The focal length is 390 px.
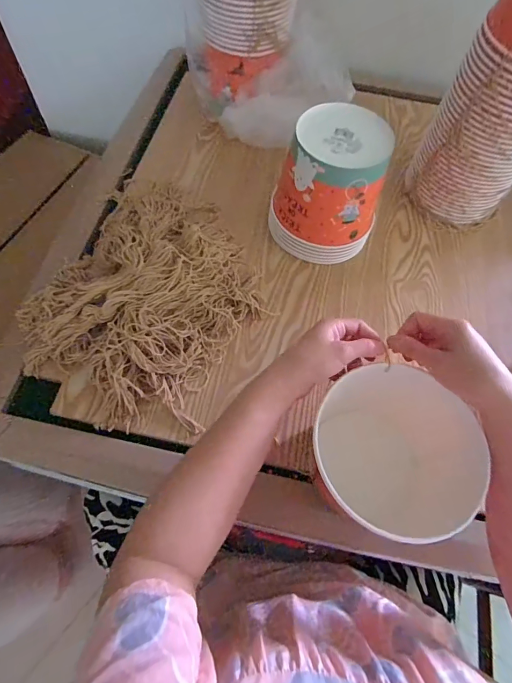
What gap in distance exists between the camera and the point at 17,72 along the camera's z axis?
1.021 metres

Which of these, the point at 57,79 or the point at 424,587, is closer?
the point at 424,587

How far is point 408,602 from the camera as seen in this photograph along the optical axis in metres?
0.545

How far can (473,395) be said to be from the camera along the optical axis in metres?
0.378

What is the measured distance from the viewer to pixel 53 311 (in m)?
0.504

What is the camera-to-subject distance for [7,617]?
0.728 metres

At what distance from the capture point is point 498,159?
56.2 centimetres

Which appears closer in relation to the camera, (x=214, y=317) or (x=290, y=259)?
(x=214, y=317)

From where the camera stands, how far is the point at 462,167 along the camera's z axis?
1.941ft

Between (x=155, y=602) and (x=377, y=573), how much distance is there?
0.442 m

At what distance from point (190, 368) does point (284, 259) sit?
23.3cm

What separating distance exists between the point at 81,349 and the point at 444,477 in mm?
474

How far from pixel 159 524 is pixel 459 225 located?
25.55 inches

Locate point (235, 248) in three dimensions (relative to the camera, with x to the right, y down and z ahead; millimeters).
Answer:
(-33, -148, 614)

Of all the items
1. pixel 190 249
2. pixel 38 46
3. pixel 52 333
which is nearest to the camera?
pixel 52 333

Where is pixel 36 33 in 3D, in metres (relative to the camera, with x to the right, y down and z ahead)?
(-0.575, -0.806, 0.986)

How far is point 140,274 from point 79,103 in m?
0.975

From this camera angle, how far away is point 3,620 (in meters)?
0.720

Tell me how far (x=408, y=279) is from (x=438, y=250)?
3.33 inches

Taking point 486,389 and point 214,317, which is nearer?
point 486,389

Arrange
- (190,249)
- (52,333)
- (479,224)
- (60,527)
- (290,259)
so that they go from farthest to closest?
(60,527), (479,224), (290,259), (190,249), (52,333)

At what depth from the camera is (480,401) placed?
376mm

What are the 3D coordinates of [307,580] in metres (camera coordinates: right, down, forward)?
(0.063, 0.297, 0.507)
